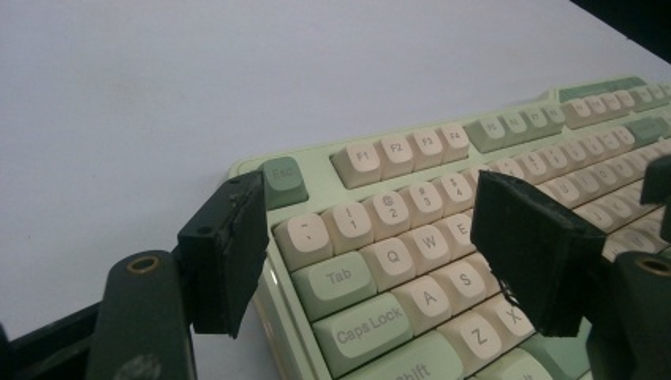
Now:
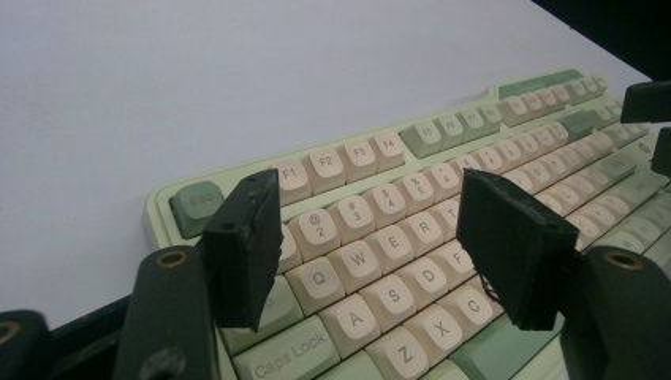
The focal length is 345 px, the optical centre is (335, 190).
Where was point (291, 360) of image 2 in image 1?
[370, 329]
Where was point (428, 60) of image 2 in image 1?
[481, 64]
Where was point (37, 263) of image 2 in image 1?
[125, 226]
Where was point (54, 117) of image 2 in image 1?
[137, 98]
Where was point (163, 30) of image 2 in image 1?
[231, 24]
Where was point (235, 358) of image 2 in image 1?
[315, 324]
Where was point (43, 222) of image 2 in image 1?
[129, 190]
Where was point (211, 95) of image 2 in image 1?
[275, 85]
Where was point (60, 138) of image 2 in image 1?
[143, 116]
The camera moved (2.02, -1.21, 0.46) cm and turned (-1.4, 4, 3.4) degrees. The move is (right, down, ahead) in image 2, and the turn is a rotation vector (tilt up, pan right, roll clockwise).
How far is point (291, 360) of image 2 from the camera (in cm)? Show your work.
Match in image 1: (370, 329)
Lens distortion: small
Corrected for the turn = (370, 329) rotated by (1.4, -4, -3.4) degrees = (353, 317)
Parallax in x = 353 - 291 = 62 px
Pixels from centre = 353 - 335 = 18 px
Depth = (focal length * move right - pixels from centre * move ahead) / parallax = (345 * 2.02 - 18 * 0.46) / 62 = (696.9 - 8.28) / 62 = 688.62 / 62 = 11.1 cm
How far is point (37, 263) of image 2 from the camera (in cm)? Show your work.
Match in image 1: (125, 226)
Lens distortion: small
Corrected for the turn = (125, 226) rotated by (1.4, -4, -3.4) degrees = (94, 233)
Parallax in x = 94 - 37 = 57 px
Pixels from centre = 94 - 335 = -241 px
Depth = (focal length * move right - pixels from centre * move ahead) / parallax = (345 * 2.02 - (-241) * 0.46) / 57 = (696.9 - (-110.86)) / 57 = 807.76 / 57 = 14.2 cm
